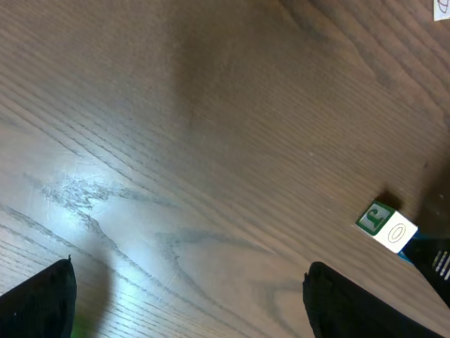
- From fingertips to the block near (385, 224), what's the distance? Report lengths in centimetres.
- 24.2 cm
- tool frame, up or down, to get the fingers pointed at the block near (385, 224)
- down
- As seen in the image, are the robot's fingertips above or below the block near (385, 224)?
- below
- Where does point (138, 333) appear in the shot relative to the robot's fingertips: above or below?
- below
